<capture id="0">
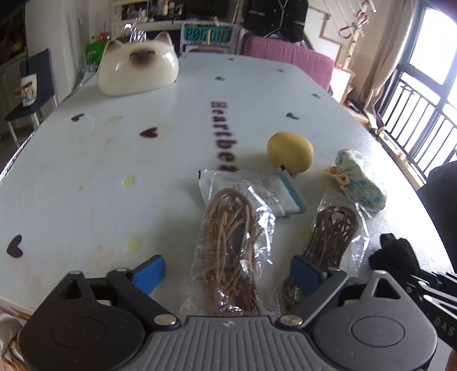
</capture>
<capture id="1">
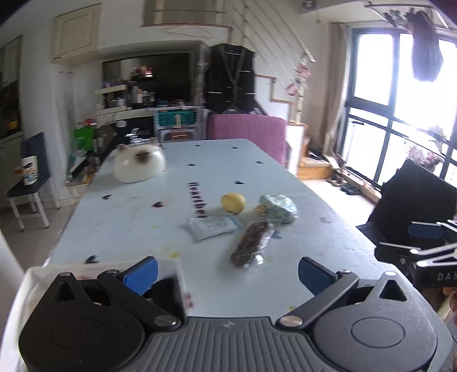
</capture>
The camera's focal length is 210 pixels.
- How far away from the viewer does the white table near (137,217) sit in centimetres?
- approximately 45.5 centimetres
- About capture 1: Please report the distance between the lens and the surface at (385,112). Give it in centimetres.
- approximately 178.6 centimetres
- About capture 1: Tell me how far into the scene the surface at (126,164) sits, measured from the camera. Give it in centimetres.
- approximately 57.8 centimetres
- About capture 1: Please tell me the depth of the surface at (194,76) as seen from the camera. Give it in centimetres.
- approximately 183.0 centimetres
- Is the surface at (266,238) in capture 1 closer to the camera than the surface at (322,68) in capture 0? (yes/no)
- yes
